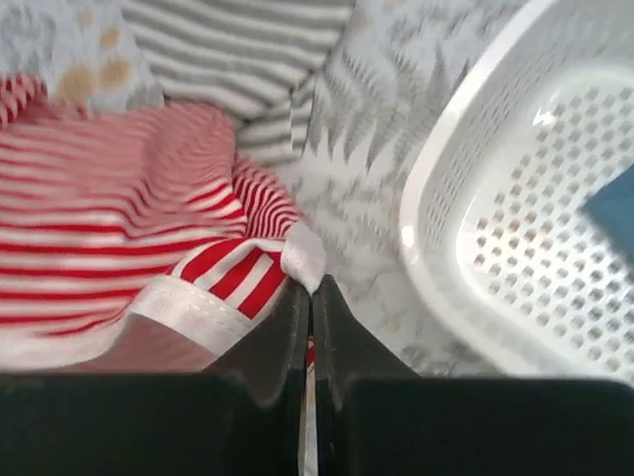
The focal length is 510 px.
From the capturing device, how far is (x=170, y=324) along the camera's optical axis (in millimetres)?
137

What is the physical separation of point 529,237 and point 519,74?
106 millimetres

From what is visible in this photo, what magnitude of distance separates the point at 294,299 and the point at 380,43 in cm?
32.2

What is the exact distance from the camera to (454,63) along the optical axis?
0.374 metres

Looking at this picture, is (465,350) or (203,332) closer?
(203,332)

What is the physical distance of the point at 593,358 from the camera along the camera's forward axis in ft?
1.058

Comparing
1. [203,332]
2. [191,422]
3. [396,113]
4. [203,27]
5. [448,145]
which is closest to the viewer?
[191,422]

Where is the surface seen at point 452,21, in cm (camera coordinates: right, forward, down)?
(10.3, 38.0, -16.4)

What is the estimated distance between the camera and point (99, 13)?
1.513 ft

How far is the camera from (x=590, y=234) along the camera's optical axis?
331 mm

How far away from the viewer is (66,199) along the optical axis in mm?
275

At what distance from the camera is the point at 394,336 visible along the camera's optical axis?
355 millimetres

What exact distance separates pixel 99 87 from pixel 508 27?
34.5cm

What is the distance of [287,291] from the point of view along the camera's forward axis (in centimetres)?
12.6

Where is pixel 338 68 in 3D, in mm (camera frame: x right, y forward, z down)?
(17, 396, -133)

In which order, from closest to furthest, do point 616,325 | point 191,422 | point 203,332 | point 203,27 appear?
1. point 191,422
2. point 203,332
3. point 616,325
4. point 203,27

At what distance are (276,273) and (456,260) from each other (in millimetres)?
228

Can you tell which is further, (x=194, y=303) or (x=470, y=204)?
(x=470, y=204)

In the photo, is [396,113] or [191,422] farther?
[396,113]

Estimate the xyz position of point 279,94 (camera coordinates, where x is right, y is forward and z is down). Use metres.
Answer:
(-0.029, 0.396, -0.112)

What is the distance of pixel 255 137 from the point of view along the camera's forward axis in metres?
0.403

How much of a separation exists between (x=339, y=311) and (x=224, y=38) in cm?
35.8

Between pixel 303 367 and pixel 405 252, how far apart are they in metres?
0.198
